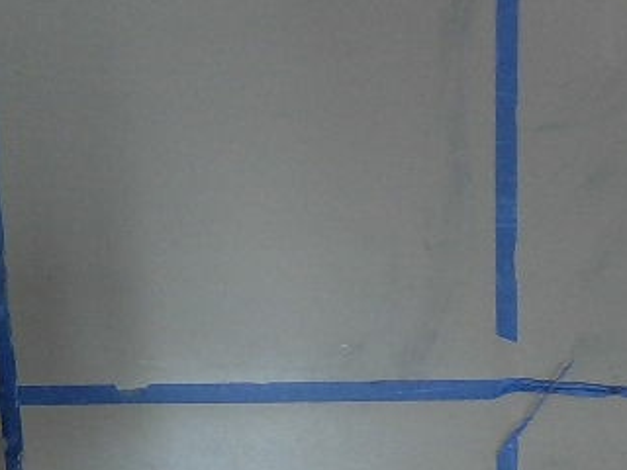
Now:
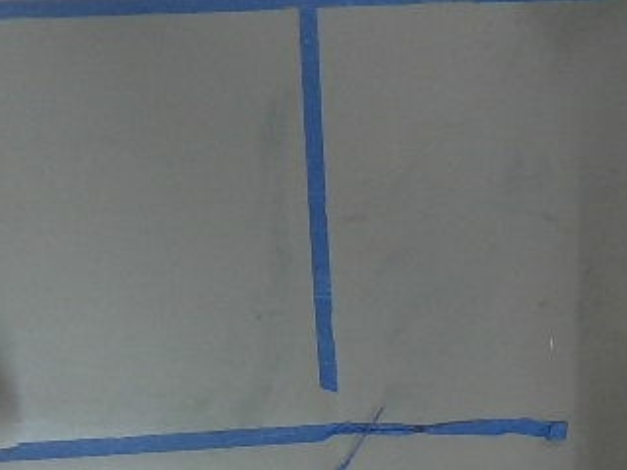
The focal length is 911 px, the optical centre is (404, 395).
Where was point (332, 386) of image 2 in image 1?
[510, 334]
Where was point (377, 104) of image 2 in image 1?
out of view
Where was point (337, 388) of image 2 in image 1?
[517, 337]
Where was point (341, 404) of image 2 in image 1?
[521, 356]
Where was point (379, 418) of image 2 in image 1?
[565, 375]
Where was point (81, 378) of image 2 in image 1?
[219, 313]
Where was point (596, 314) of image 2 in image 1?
out of view
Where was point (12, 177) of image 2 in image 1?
[146, 72]
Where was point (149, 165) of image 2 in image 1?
[305, 59]
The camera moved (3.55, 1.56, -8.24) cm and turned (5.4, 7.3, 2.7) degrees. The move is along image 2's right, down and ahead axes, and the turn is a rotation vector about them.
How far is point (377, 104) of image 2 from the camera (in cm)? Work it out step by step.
Same point in image 1: out of view, so can't triangulate
Estimated depth ≈ 49.9 cm
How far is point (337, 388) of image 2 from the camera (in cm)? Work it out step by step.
Same point in image 1: (517, 337)
Lens distortion: small
Without the rotation = (517, 337) rotated by (-5.4, -7.3, -2.7) degrees = (399, 421)
Disparity in x = 399 - 337 = 62 px
Pixels from centre = 399 - 404 = -5 px
Depth = (focal length × move right - pixels from centre × move ahead) / disparity = (911 × 3.55 - (-5) × (-8.24)) / 62 = (3234.05 - 41.2) / 62 = 3192.85 / 62 = 51.5 cm
